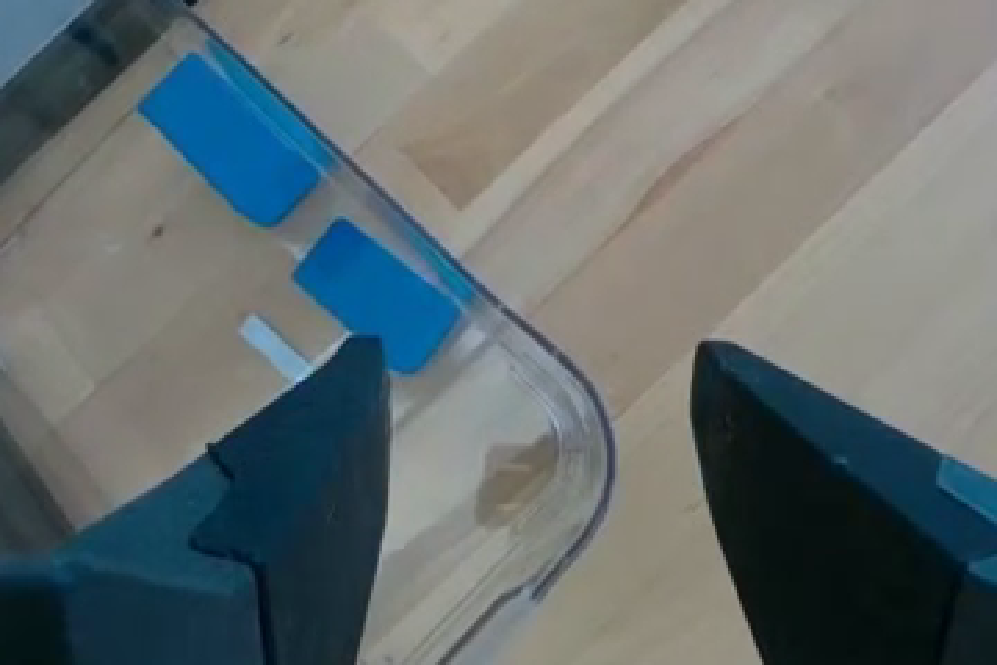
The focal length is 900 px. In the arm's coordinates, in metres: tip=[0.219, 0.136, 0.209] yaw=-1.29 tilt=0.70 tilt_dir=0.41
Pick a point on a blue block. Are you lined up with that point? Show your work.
Blue block: at (353, 278)
Spot straight below the gripper: (555, 496)
Gap right in the picture ≈ -0.072 m
Gap up in the picture ≈ 0.077 m
Picture right, in the arm's axes = (cos(yaw), sin(yaw)) = (cos(-1.29), sin(-1.29)) = (0.277, -0.961)
Picture up, in the arm's axes = (-sin(yaw), cos(yaw)) = (0.961, 0.277)
Move = gap right × picture right + gap up × picture up = -0.072 × (0.277, -0.961) + 0.077 × (0.961, 0.277) = (0.054, 0.091) m
Target = tip + move = (0.219, 0.136) + (0.054, 0.091) = (0.273, 0.227) m
Length of the move = √(0.054² + 0.091²) = 0.106 m
Lined up (within 0.02 m)? 0.106 ≥ 0.02, so no
